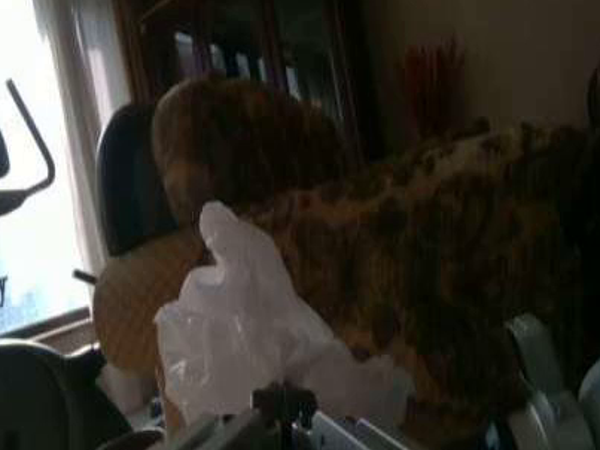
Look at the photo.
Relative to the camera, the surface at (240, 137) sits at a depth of 119 centimetres.
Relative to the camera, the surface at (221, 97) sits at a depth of 120 centimetres.
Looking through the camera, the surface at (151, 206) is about 116 centimetres away.
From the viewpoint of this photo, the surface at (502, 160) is 71 centimetres away.
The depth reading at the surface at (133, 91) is 350 centimetres.
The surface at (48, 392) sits 186 centimetres from the camera.
